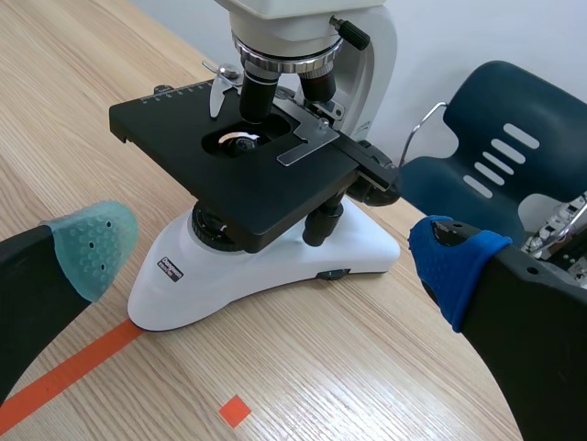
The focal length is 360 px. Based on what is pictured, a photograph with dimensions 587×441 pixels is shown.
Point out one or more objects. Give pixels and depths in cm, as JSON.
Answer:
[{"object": "stage knob", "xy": [321, 223], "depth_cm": 30.6}]

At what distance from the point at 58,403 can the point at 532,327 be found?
1.046ft

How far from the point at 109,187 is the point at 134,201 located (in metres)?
0.034

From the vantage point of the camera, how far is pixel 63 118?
1.514ft

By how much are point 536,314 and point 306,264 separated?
0.963 feet

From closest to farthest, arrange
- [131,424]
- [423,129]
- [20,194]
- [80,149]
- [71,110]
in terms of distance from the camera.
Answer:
[131,424], [20,194], [80,149], [71,110], [423,129]

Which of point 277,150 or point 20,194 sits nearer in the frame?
point 277,150

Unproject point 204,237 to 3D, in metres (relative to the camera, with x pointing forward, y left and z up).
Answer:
(0.303, 0.080, -0.016)

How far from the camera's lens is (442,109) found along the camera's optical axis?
1130 mm

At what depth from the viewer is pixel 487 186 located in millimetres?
1171

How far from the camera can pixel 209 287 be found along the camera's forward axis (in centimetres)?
30.0

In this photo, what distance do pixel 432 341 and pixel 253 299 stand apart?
7.98 inches

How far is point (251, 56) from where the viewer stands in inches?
8.02

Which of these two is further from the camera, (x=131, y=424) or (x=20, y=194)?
(x=20, y=194)

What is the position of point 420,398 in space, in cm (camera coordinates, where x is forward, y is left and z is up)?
(34.6, -11.8, -17.5)

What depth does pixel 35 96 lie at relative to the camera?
0.472 metres

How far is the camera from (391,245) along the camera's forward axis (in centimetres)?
41.2

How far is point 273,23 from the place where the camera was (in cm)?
17.1
